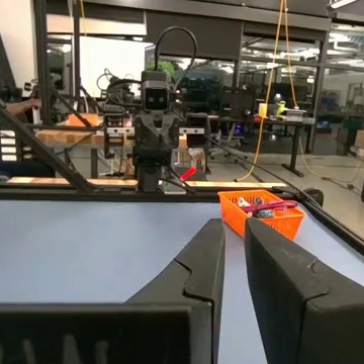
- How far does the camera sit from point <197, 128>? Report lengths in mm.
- It's roughly 652 mm from the lens.
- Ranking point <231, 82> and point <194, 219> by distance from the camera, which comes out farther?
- point <231, 82>
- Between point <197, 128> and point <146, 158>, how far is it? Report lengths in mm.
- Roughly 160 mm in a straight line.
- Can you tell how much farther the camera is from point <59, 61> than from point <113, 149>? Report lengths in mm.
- Just about 1905 mm.
